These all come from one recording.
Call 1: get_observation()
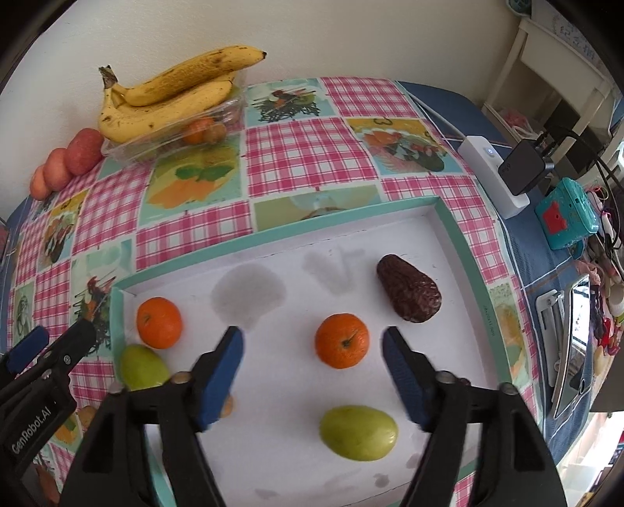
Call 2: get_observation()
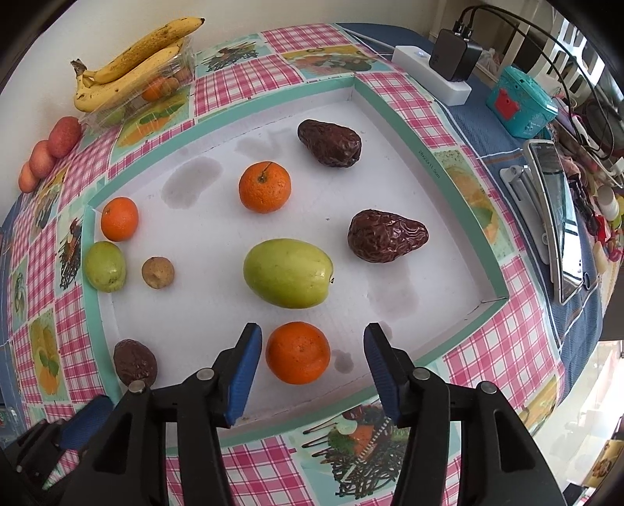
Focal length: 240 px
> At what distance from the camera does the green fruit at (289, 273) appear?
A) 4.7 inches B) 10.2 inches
A
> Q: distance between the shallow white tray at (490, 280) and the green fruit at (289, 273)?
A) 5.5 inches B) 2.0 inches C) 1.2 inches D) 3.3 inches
A
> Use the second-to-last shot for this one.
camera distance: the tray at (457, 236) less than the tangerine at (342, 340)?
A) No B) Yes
A
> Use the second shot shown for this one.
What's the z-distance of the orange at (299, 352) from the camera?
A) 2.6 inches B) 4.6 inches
B
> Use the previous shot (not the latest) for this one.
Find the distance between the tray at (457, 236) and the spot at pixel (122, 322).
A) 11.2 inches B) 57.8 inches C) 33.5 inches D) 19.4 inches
A
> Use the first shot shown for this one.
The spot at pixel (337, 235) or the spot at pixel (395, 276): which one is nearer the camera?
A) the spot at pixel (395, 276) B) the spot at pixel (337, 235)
A
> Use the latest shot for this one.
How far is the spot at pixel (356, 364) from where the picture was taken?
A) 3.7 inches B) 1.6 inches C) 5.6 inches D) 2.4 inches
C
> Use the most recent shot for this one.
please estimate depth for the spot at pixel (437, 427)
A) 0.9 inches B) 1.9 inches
B
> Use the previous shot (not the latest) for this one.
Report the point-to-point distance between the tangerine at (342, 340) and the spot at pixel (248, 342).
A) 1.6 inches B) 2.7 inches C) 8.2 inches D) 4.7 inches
B
